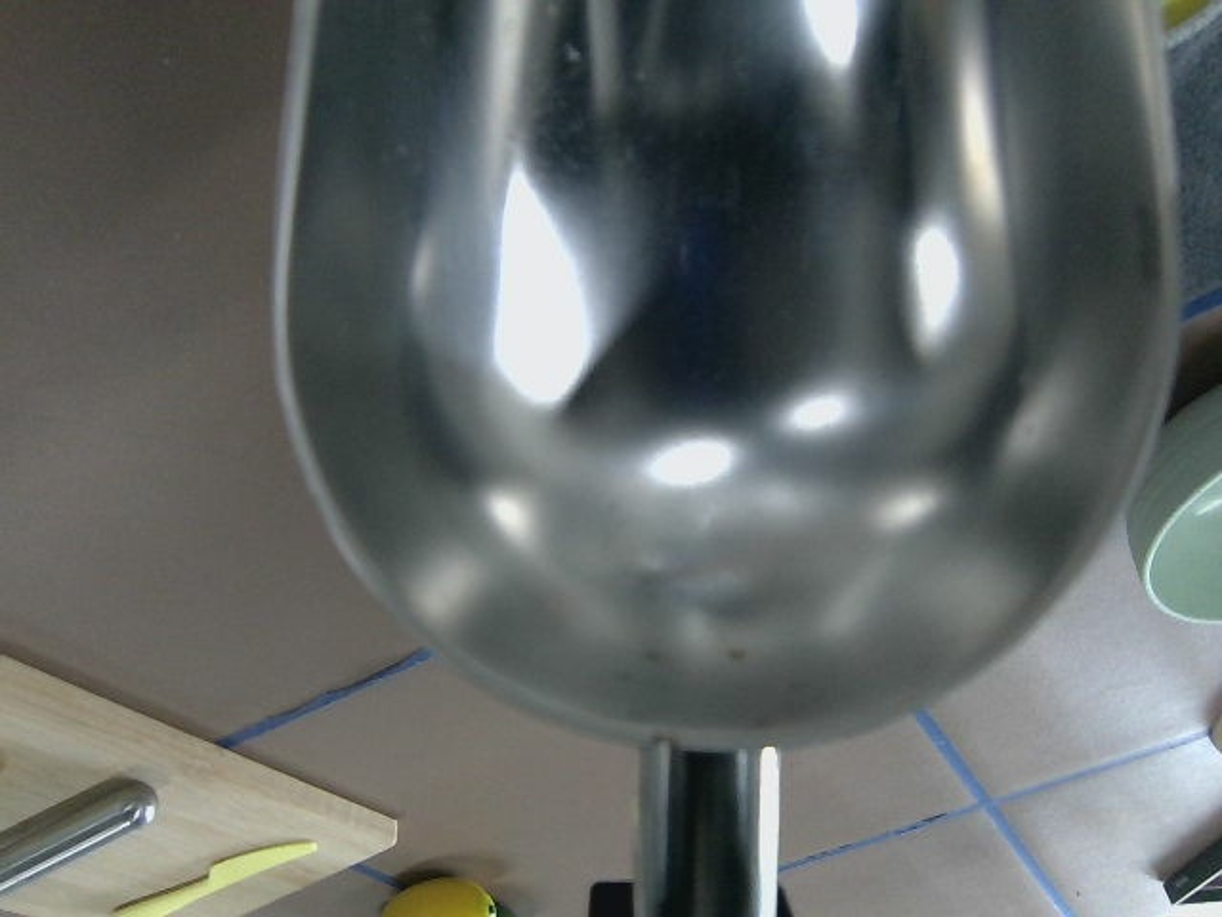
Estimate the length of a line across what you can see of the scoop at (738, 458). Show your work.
Physical span ≈ 13.0 cm
Edge pixels: (302, 458), (1140, 458)
Apparent span = 1140 - 302 = 838 px
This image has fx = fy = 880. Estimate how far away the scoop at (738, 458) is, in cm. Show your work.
Depth = focal length * physical span / apparent span = 880 * 13.0 / 838 = 13.7 cm
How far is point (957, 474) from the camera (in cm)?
12.5
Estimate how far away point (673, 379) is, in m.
0.132
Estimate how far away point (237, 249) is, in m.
0.291
